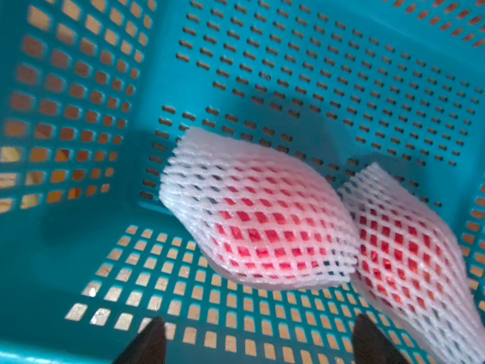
In the left-right direction, the teal basket at (12, 10) is displaced from the claw by 4 inches to the left.
To line up on the teal basket at (12, 10), the camera view shows the gripper should go up.
